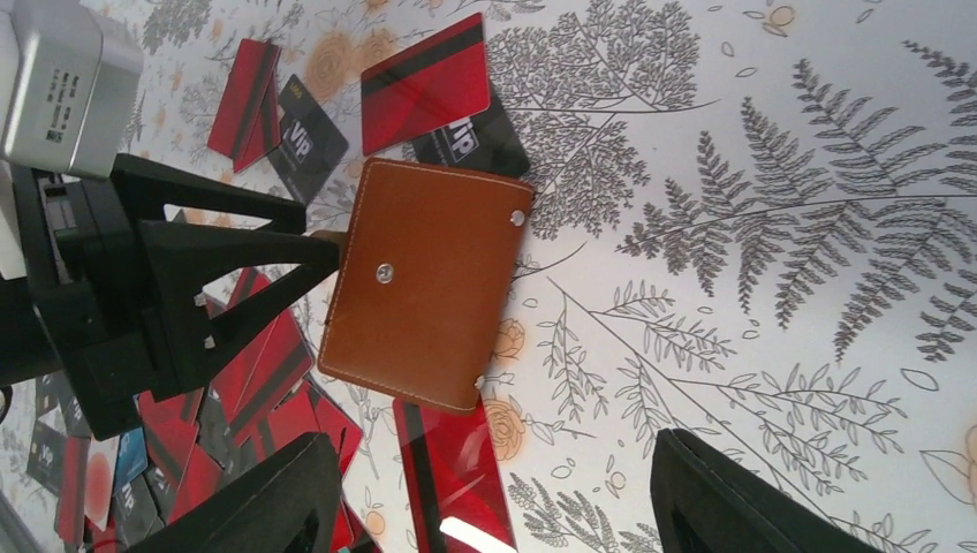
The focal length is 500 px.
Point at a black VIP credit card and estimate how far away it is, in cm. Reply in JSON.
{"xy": [307, 156], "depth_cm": 31.0}
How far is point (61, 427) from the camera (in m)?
0.457
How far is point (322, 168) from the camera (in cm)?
30.0
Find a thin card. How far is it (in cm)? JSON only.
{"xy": [425, 86], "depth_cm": 26.2}
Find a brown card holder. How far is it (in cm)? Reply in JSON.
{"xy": [439, 224], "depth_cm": 22.1}
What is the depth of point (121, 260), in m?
0.161
